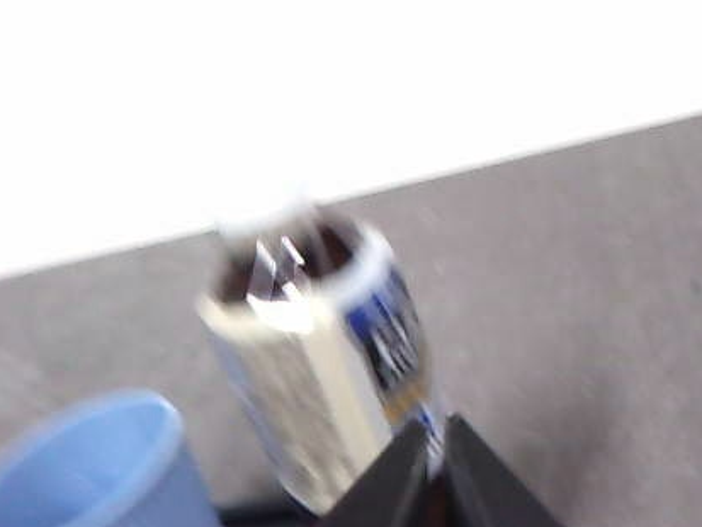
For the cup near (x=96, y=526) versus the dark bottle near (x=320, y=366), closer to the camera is the dark bottle.
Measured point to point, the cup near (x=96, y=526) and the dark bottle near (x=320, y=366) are 0.11 m apart.
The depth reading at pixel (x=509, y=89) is 0.70 m.
